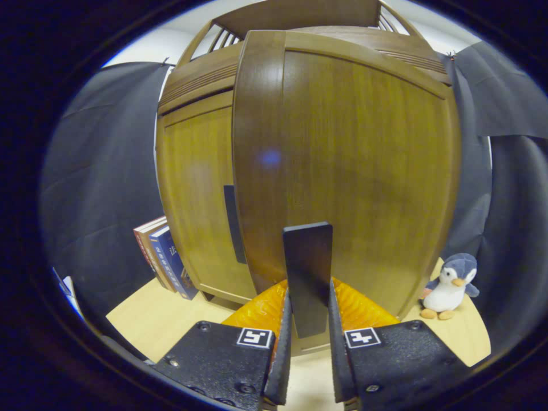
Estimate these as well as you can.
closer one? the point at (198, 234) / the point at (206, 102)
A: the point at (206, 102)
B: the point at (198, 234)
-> A
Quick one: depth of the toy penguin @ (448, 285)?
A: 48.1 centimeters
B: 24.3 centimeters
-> B
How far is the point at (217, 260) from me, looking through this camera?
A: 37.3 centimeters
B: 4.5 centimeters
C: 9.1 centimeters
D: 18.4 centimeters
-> A
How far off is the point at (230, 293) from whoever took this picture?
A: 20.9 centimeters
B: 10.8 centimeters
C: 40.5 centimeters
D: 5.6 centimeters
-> C
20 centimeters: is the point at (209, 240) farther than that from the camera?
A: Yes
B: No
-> A
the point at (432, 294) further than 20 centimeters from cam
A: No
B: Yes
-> B
